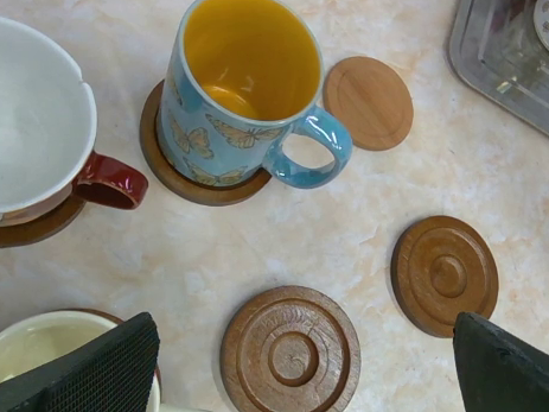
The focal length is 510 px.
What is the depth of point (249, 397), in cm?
36.6
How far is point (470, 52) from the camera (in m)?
0.530
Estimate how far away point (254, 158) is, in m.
0.336
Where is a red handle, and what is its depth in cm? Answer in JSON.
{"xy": [109, 183], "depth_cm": 28.7}
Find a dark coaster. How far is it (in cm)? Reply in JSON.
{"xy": [291, 342], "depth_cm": 38.6}
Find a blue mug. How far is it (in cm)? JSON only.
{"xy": [246, 76], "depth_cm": 36.6}
